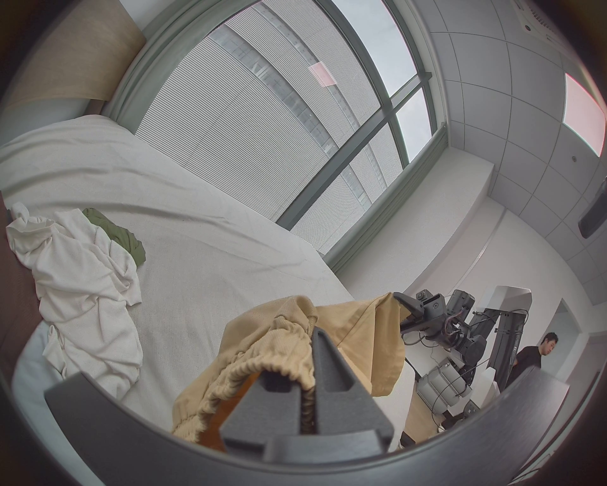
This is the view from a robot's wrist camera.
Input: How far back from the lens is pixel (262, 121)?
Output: 95.7 cm
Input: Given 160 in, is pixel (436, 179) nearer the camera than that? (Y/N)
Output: Y
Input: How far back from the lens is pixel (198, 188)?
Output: 71.6 cm
